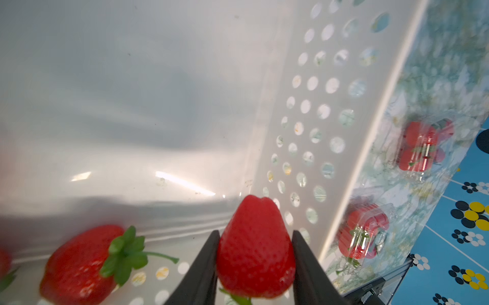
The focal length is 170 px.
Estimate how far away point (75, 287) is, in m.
0.092
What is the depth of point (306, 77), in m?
0.120
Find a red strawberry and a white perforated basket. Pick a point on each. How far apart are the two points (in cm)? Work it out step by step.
Red strawberry: pixel (255, 250), depth ≈ 7.5 cm
White perforated basket: pixel (170, 107), depth ≈ 11.6 cm
Difference in the image plane ≈ 8.8 cm
Depth difference = 11.6 - 7.5 = 4.1 cm
Distance = √(difference in the image plane² + depth difference²) = √(8.8² + 4.1²) = 9.7 cm
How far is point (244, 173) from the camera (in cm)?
16.1
